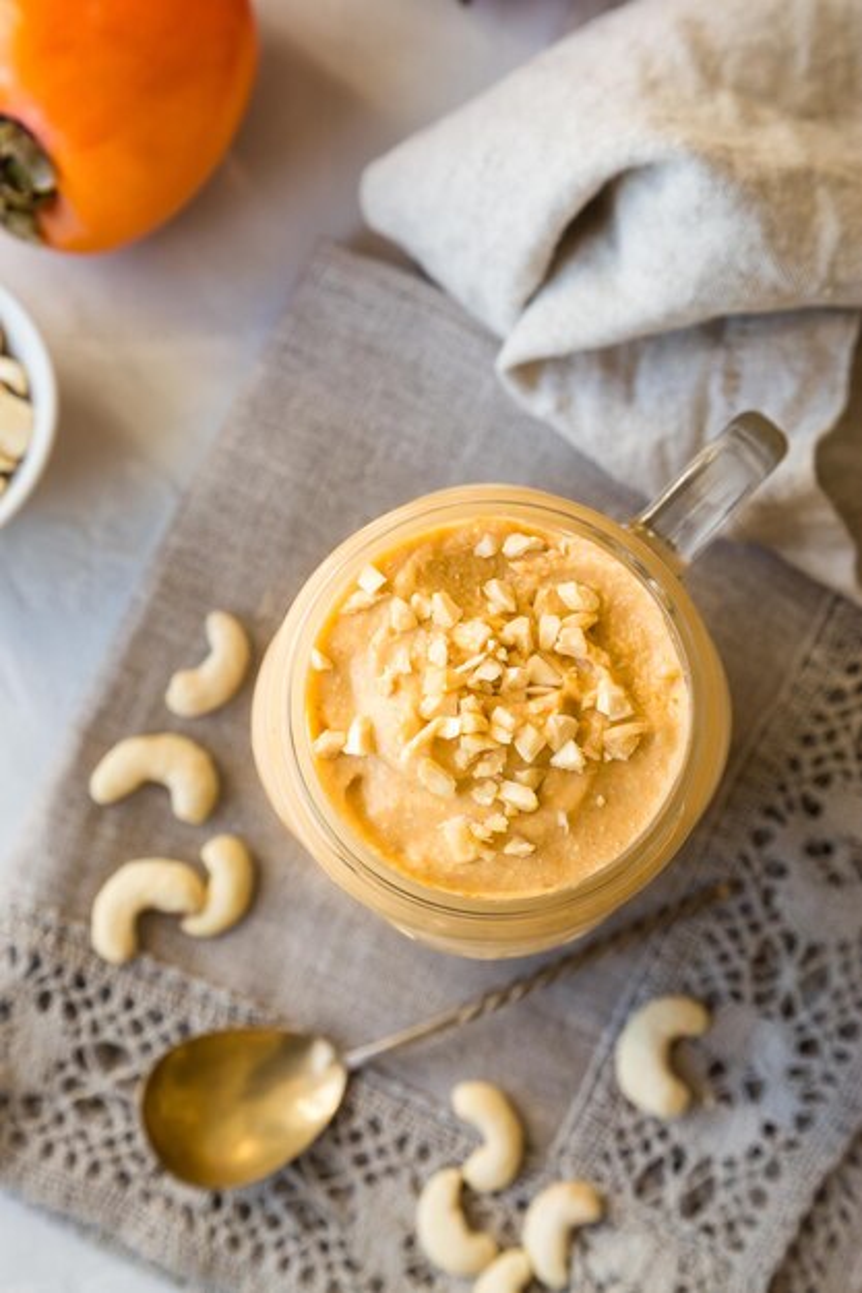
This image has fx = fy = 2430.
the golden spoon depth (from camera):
0.486 meters
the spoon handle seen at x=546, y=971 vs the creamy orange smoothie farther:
the spoon handle
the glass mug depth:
0.439 meters
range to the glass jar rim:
0.437 meters
